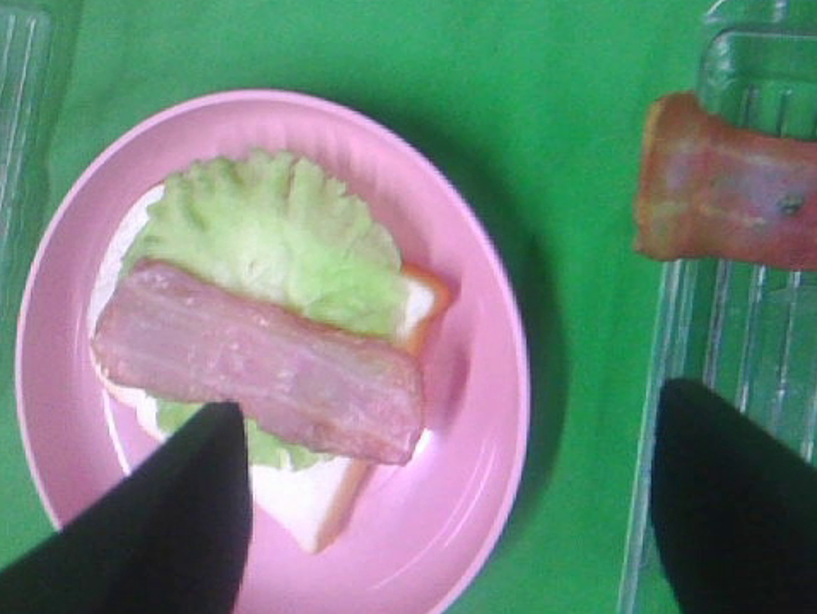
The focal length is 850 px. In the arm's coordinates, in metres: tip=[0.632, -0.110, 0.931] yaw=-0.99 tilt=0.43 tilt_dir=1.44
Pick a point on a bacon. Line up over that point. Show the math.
Bacon: pixel (758, 187)
Where the gripper would land: (599, 274)
Offset right in the image ≈ 0.052 m
Offset up in the image ≈ 0.033 m
Image right, in the arm's axes = (cos(yaw), sin(yaw)) = (cos(-0.99), sin(-0.99)) = (0.549, -0.836)
Image up, in the arm's axes = (-sin(yaw), cos(yaw)) = (0.836, 0.549)
Move = offset right × image right + offset up × image up = 0.052 × (0.549, -0.836) + 0.033 × (0.836, 0.549) = (0.056, -0.025) m
Target = tip + move = (0.632, -0.110) + (0.056, -0.025) = (0.688, -0.135) m
Length of the move = √(0.056² + (-0.025)²) = 0.061 m
Already lined up (within 0.02 m)? 0.061 ≥ 0.02, so no
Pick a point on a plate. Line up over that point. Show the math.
Plate: pixel (469, 534)
Where the gripper would land: (599, 274)
Offset right in the image ≈ -0.040 m
Offset up in the image ≈ -0.090 m
Image right, in the arm's axes = (cos(yaw), sin(yaw)) = (cos(-0.99), sin(-0.99)) = (0.549, -0.836)
Image up, in the arm's axes = (-sin(yaw), cos(yaw)) = (0.836, 0.549)
Move = offset right × image right + offset up × image up = -0.040 × (0.549, -0.836) + (-0.090) × (0.836, 0.549) = (-0.097, -0.016) m
Target = tip + move = (0.632, -0.110) + (-0.097, -0.016) = (0.535, -0.126) m
Length of the move = √((-0.097)² + (-0.016)²) = 0.098 m
Already lined up (within 0.02 m)? 0.098 ≥ 0.02, so no
